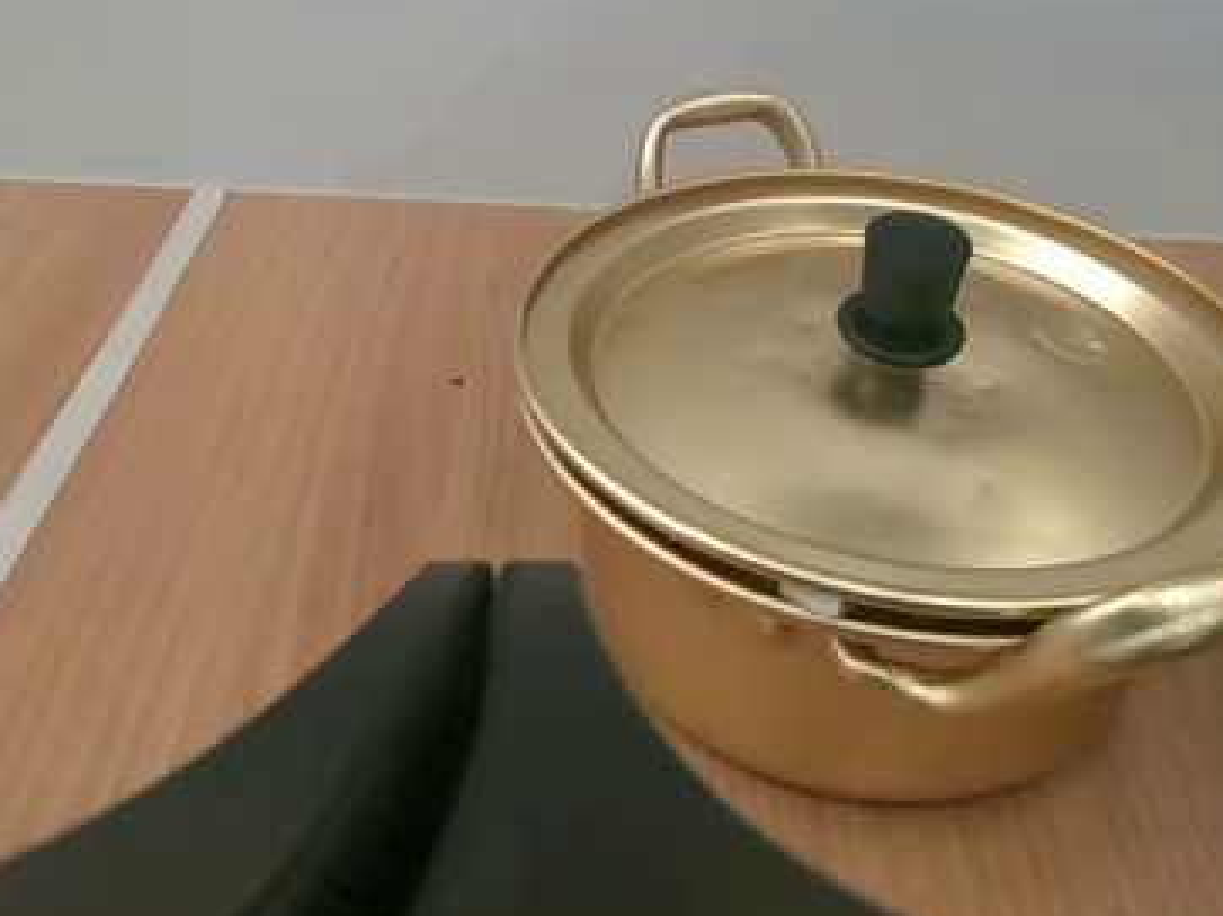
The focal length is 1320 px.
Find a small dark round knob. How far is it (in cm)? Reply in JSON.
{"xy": [903, 326], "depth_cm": 27.7}
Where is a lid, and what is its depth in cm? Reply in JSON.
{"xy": [964, 403], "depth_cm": 26.9}
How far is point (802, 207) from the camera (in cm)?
34.7
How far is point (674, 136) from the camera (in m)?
0.481
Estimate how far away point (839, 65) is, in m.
0.468
